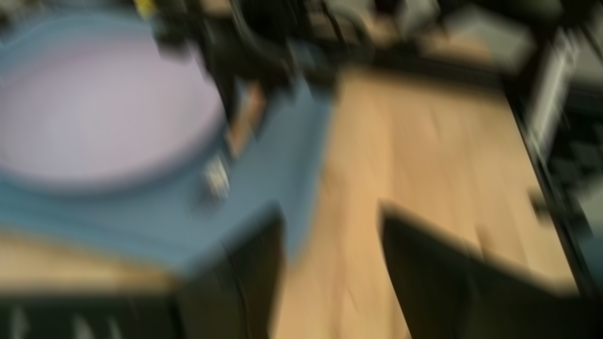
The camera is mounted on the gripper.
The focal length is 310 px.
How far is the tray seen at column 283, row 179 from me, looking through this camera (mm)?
327
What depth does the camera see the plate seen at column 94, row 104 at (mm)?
357
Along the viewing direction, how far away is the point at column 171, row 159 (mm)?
289
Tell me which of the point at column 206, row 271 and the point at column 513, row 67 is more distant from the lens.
point at column 513, row 67
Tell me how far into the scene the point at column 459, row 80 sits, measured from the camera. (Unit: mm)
451
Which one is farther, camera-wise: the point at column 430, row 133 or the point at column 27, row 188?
point at column 430, row 133
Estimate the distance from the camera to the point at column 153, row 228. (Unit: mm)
281
